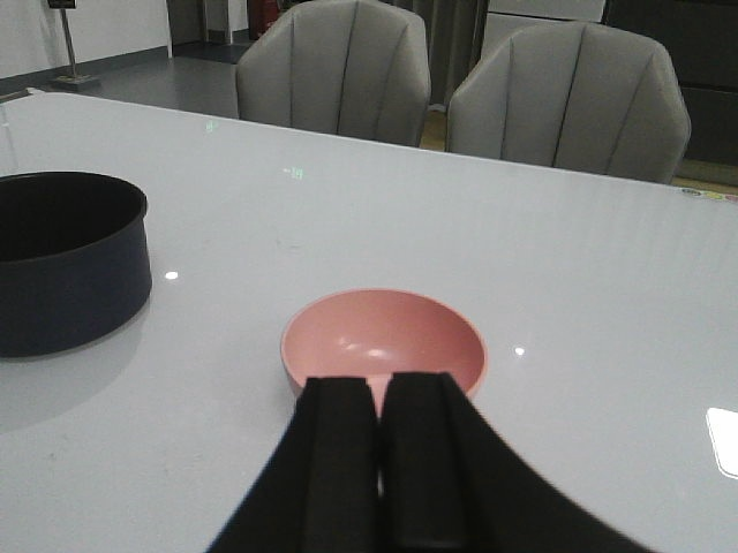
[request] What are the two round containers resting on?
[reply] A white table
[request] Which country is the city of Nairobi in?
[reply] Kenya
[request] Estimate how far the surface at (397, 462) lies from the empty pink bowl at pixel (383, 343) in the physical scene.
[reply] 33.2 cm.
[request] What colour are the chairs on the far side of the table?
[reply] The chairs are grey.
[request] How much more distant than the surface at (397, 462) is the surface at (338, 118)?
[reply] 134.0 cm.
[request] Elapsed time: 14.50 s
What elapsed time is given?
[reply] 14.50 s
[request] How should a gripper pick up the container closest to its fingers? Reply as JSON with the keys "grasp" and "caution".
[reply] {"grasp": "pinch the rim with one finger inside and one outside", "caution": "close gently and keep it level while lifting"}
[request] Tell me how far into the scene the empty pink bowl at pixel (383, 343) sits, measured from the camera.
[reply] 42.2 cm.
